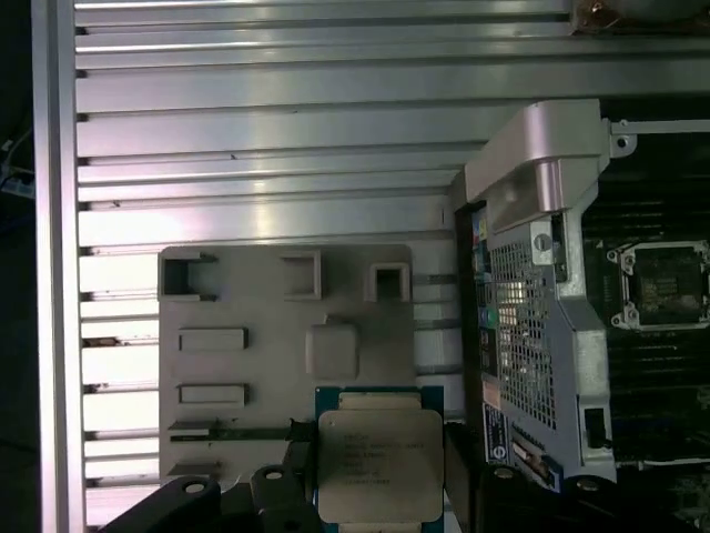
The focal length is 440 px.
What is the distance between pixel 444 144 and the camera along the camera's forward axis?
1.297ft

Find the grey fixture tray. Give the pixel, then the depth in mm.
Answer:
[245, 301], 376 mm

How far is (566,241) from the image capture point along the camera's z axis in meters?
0.238

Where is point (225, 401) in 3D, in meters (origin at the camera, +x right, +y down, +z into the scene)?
(-0.105, 0.106, 0.362)

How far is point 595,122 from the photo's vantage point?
0.736 feet

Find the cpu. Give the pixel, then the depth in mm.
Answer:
(379, 468), 150 mm

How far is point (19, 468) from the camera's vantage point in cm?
116.2

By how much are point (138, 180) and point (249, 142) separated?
104 millimetres

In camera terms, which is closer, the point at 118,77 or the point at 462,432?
the point at 462,432

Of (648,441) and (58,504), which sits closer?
(648,441)

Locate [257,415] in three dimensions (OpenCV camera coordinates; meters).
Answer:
(-0.081, 0.121, 0.373)

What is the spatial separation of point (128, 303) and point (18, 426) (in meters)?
1.118

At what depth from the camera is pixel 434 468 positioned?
0.150m

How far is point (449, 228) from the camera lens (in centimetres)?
39.1

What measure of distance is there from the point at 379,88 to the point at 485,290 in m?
0.202

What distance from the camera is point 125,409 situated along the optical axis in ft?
1.232

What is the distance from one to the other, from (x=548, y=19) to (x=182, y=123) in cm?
35.0

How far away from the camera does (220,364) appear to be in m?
0.372

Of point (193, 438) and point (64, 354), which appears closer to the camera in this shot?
point (193, 438)
